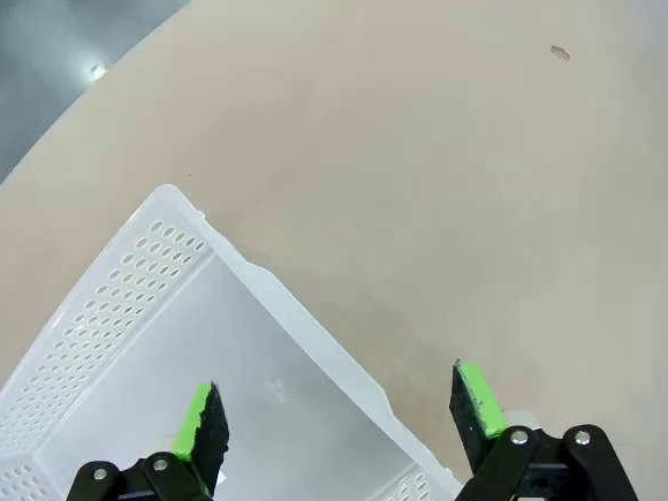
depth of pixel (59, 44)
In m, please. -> about 1.406 meters
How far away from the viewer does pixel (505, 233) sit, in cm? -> about 23.6 centimeters
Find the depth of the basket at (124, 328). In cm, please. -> about 25.0 centimeters
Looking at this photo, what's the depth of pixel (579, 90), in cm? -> about 24.4 centimeters
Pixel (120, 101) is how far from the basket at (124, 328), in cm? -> about 17.6 centimeters
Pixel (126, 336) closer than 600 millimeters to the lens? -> yes
